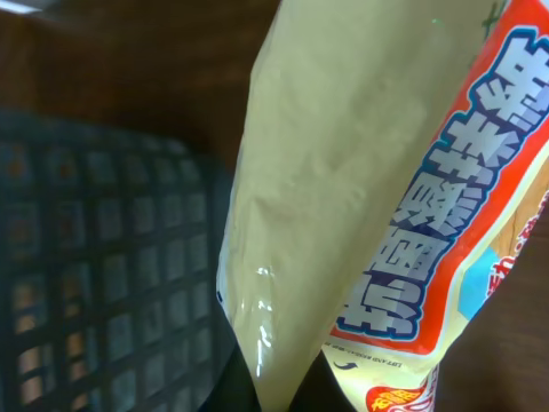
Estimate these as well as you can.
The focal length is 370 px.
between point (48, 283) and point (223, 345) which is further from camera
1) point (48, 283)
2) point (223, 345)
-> 2
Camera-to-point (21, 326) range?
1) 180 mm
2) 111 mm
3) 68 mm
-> 1
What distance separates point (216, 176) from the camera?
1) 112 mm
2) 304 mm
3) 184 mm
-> 2
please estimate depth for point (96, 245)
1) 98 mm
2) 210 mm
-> 2
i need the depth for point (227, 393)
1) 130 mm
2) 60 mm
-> 2
